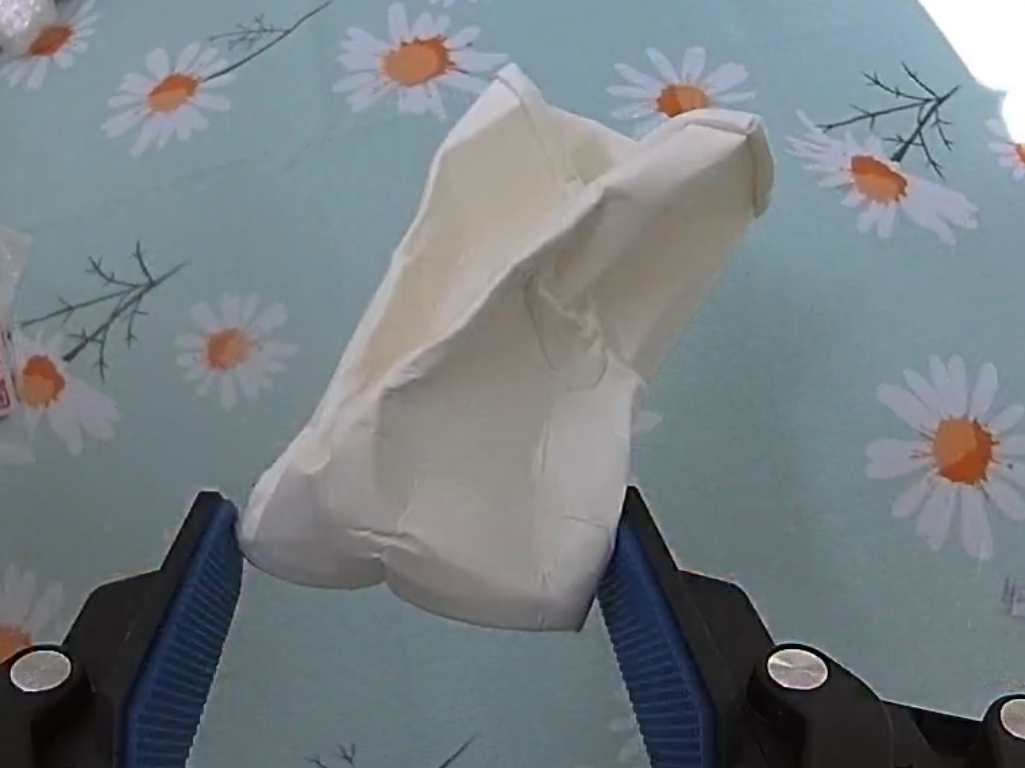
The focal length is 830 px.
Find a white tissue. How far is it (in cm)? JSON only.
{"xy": [457, 467], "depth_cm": 10.1}
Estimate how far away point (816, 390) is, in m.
0.224
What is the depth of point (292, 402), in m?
0.257
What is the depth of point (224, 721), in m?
0.212
